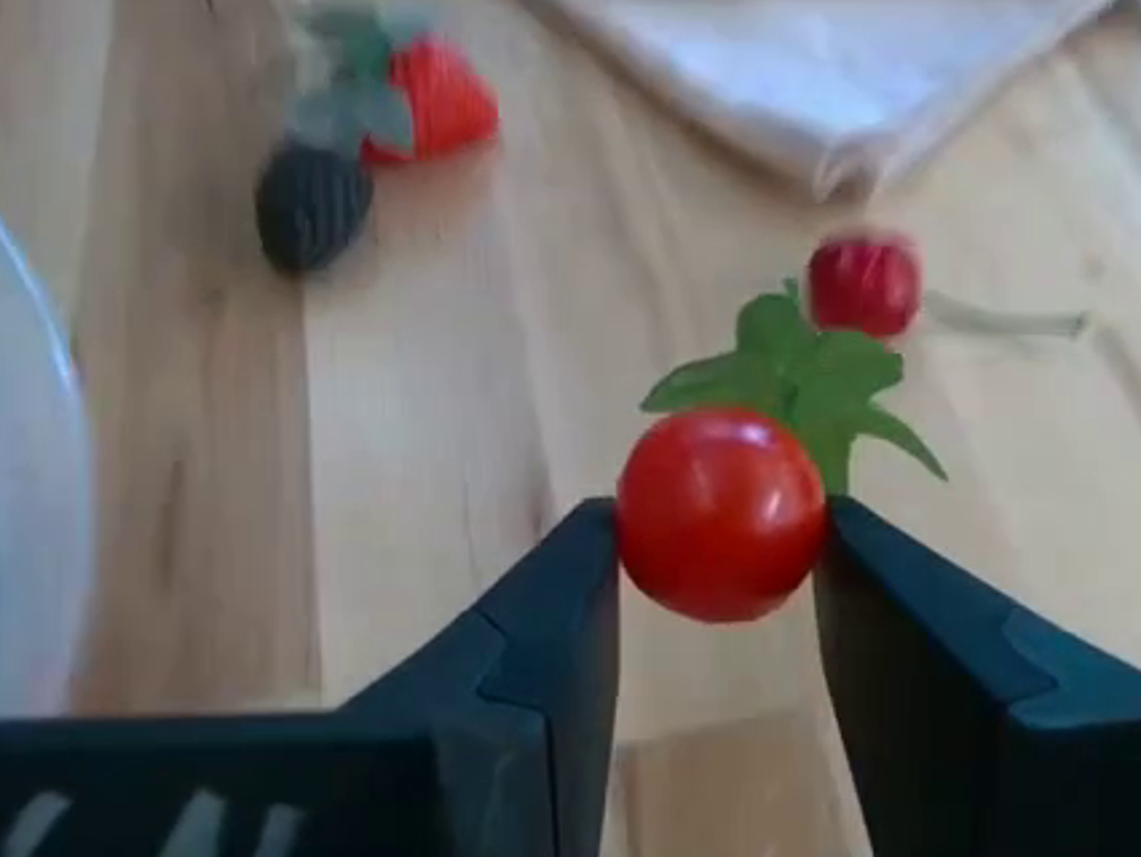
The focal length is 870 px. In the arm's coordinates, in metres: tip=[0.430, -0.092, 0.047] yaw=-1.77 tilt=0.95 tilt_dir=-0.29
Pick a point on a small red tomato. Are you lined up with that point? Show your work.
Small red tomato: pixel (721, 515)
Where the gripper would land if it went straight down: (730, 537)
Gap right in the image ≈ -0.004 m
Gap up in the image ≈ -0.005 m (measured parallel to the ground, though from here the point appears above the landing spot)
Image right, in the arm's axes = (cos(yaw), sin(yaw)) = (cos(-1.77), sin(-1.77)) = (-0.198, -0.980)
Image up, in the arm's axes = (-sin(yaw), cos(yaw)) = (0.980, -0.198)
Move = gap right · image right + gap up · image up = -0.004 · (-0.198, -0.980) + (-0.005) · (0.980, -0.198) = (-0.004, 0.005) m
New position = tip + move = (0.430, -0.092) + (-0.004, 0.005) = (0.426, -0.087) m
Distance to move = √((-0.004)² + 0.005²) = 0.006 m
Lined up (within 0.02 m)? 0.006 < 0.02, so yes
